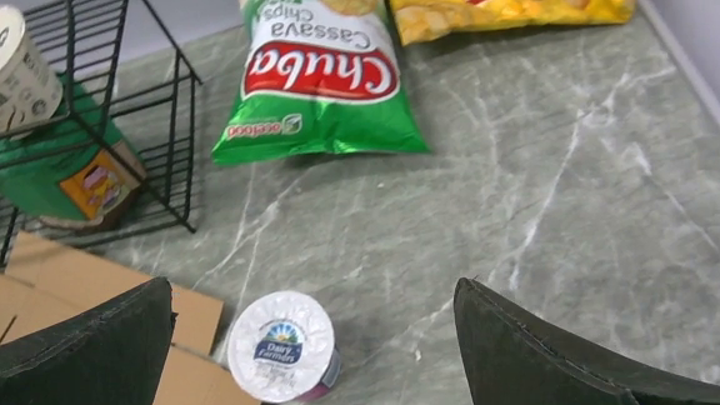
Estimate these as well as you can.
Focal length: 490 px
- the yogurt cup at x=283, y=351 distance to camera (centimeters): 32
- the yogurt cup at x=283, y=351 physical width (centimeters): 7
